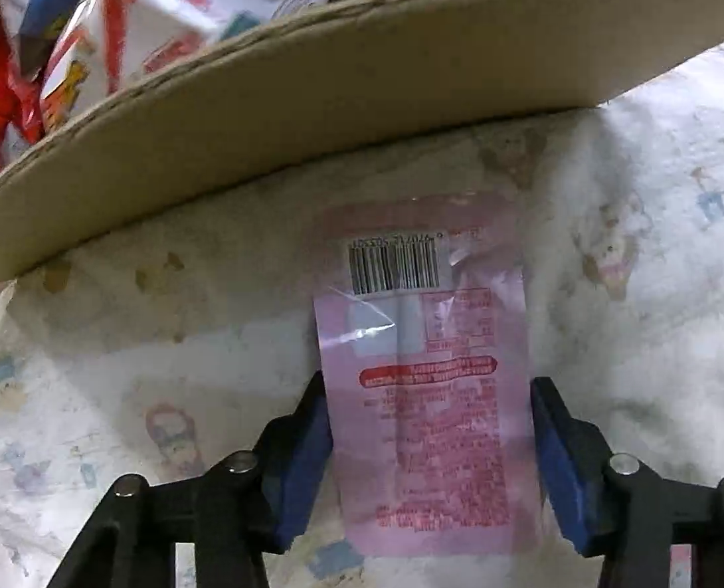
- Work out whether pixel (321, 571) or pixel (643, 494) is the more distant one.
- pixel (321, 571)
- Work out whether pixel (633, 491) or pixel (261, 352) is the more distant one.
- pixel (261, 352)
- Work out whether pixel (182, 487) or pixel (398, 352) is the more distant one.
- pixel (398, 352)
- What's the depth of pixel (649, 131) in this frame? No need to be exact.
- 0.09 m
